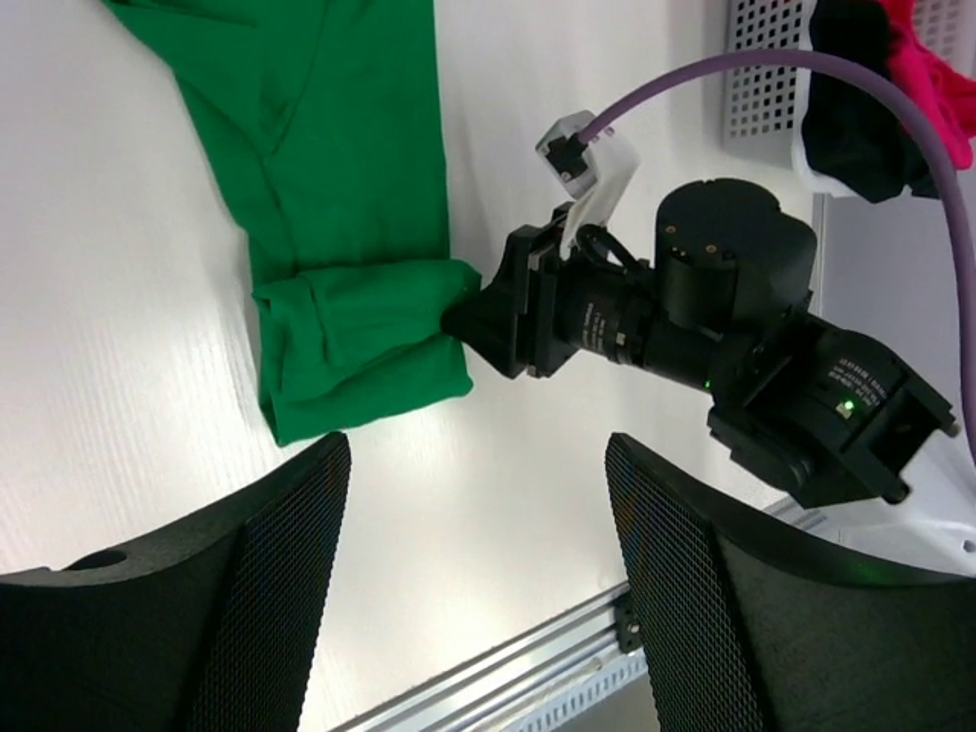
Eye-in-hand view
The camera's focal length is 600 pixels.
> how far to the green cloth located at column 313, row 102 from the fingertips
30.5 cm.
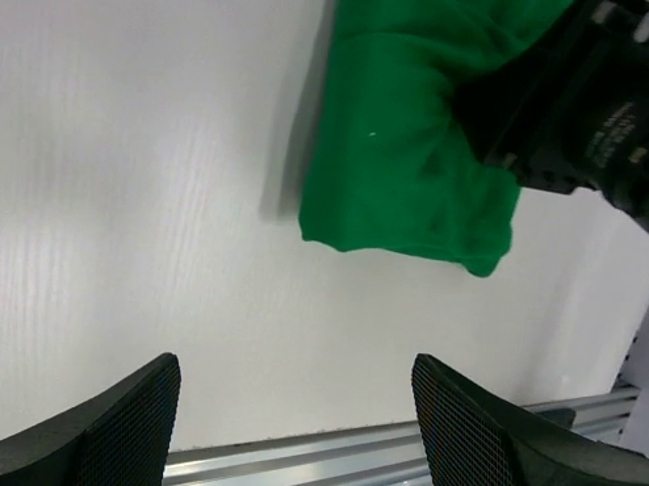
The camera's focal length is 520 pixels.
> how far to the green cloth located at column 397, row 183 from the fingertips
19.9 cm.
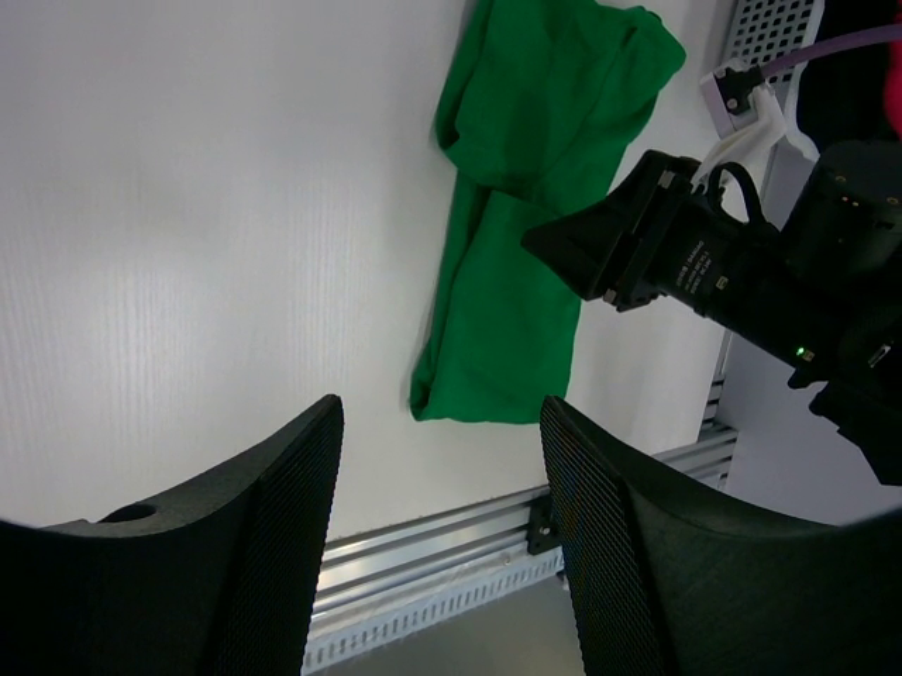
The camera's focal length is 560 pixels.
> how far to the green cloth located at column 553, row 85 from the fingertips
37.7 cm.
